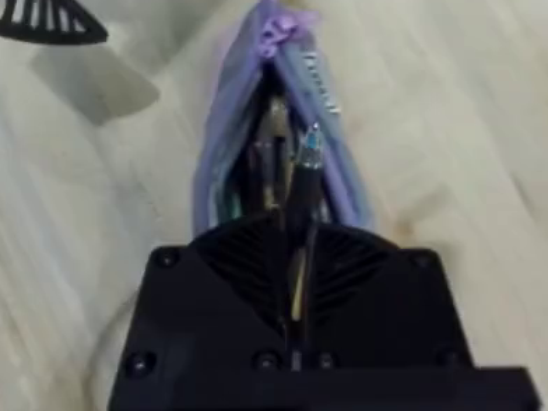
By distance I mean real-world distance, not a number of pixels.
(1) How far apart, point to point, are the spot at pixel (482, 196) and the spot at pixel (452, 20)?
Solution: roughly 12.6 cm
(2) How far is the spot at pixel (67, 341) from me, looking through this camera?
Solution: roughly 33.7 cm
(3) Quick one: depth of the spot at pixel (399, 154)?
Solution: roughly 34.4 cm
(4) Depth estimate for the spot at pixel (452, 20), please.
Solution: roughly 35.0 cm
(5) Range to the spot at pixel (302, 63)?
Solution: roughly 26.1 cm
